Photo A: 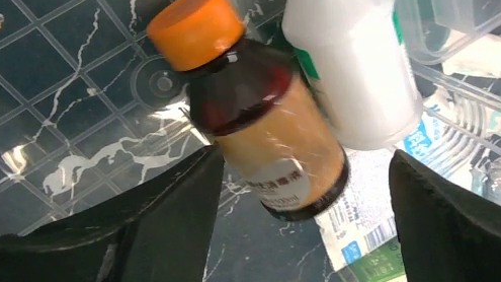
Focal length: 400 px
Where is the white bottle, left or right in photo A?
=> right
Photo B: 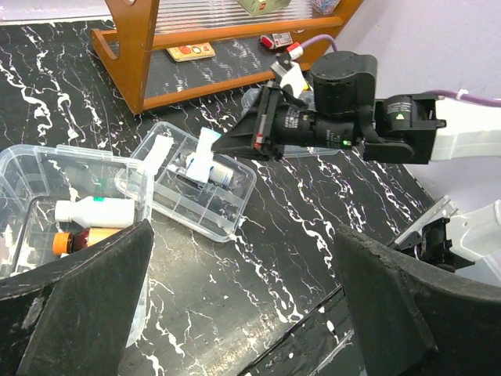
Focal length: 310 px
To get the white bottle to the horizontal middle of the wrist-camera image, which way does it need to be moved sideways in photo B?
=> right
